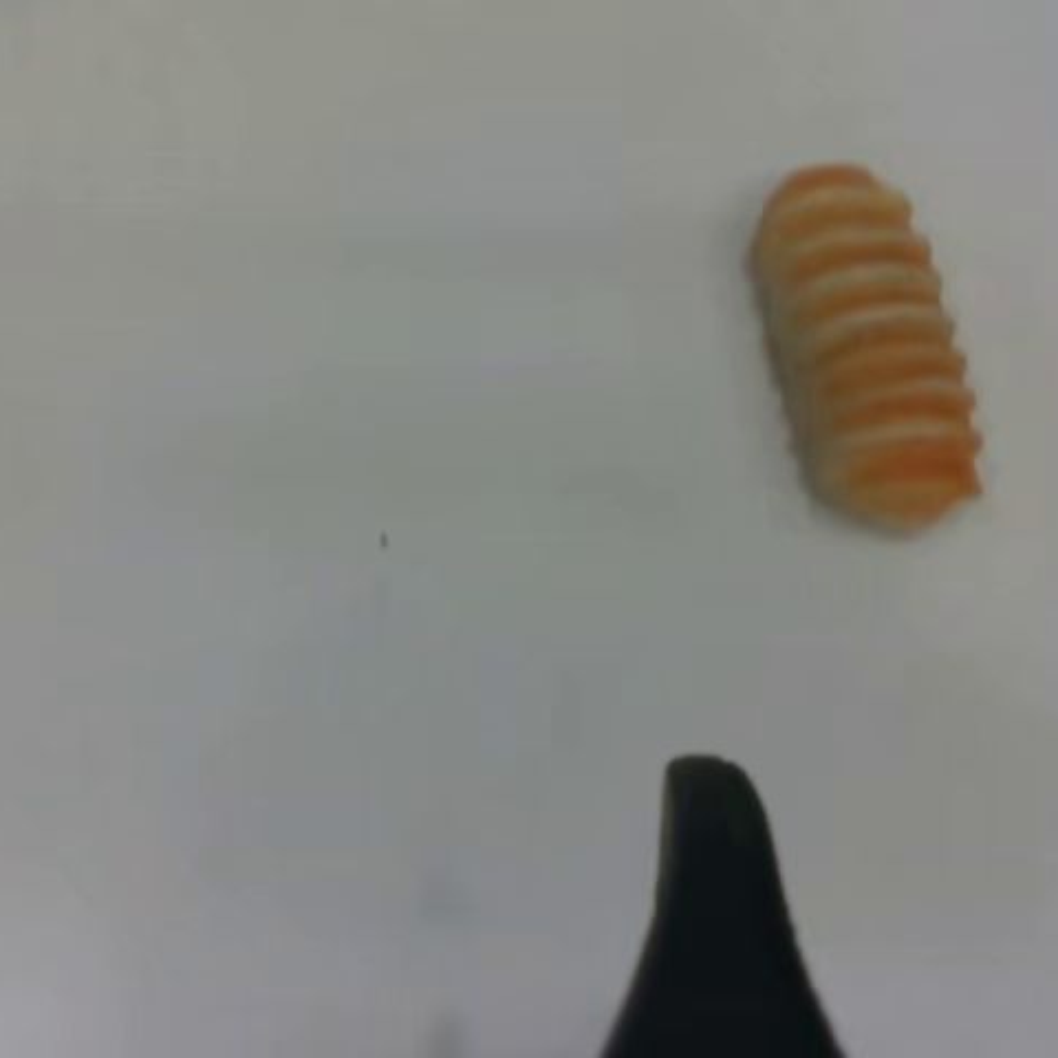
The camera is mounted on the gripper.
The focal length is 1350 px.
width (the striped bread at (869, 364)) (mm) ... 64
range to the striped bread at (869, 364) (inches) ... 19.1
